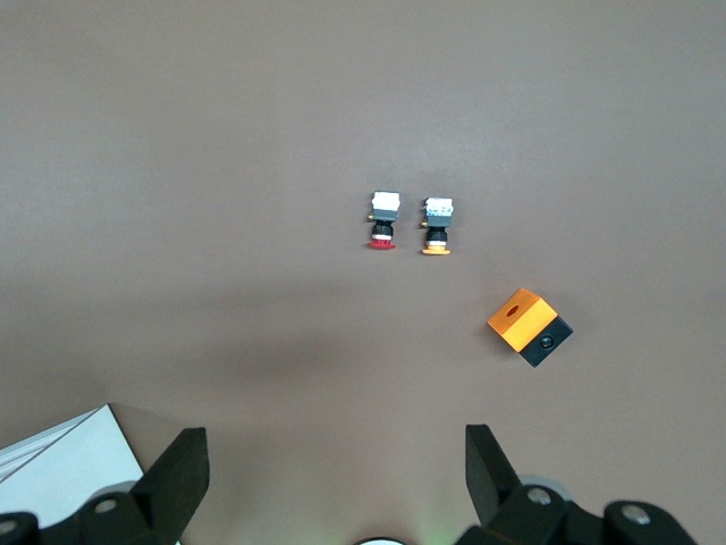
Relative to the camera, the surface at (551,232) sits at a depth of 63 cm.
Comparing the surface at (284,489) with the surface at (42,483), the nearer to the camera is the surface at (42,483).
From the lens, the surface at (307,175) is about 62 cm away.
As the crow flies, the surface at (271,134) to the surface at (307,175) is 7 cm.
The distance of the surface at (386,76) from the surface at (42,483) is about 66 cm.
